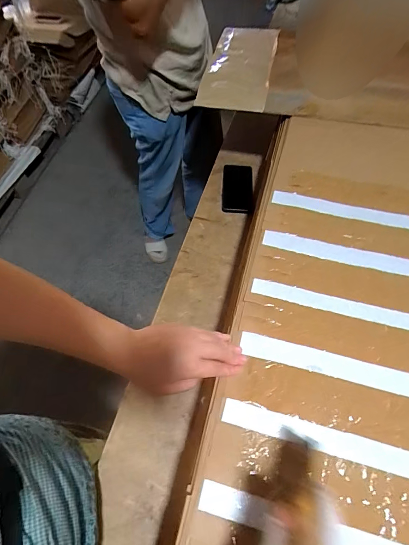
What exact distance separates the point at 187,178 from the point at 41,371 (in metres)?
0.953

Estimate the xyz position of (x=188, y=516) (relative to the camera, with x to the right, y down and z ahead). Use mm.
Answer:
(-17, 252, 328)

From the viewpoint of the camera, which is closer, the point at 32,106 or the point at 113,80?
the point at 113,80

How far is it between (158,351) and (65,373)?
3.654 ft

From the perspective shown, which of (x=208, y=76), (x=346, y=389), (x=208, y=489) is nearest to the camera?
(x=208, y=489)

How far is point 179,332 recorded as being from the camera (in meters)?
0.366

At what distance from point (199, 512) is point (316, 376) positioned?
19.6cm

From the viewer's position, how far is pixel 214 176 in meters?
0.808

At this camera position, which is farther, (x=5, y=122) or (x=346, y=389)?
(x=5, y=122)

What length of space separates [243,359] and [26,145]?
1.460 m

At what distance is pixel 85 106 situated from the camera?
1491 millimetres

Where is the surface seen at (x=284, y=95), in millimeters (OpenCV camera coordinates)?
(164, -365, 656)

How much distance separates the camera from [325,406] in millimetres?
374

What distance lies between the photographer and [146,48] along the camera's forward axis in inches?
23.00

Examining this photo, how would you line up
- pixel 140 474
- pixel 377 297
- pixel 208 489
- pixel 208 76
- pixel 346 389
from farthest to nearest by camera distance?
pixel 208 76
pixel 140 474
pixel 377 297
pixel 346 389
pixel 208 489

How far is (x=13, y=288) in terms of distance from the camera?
11.95 inches

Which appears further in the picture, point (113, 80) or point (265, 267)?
point (113, 80)

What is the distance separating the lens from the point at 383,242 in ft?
1.596

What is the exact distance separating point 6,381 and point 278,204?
123.7 centimetres

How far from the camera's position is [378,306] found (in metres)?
0.442

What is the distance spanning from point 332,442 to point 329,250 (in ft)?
0.850

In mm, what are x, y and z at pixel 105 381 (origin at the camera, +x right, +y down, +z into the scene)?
(-398, 437, 1281)

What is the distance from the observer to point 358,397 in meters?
0.378
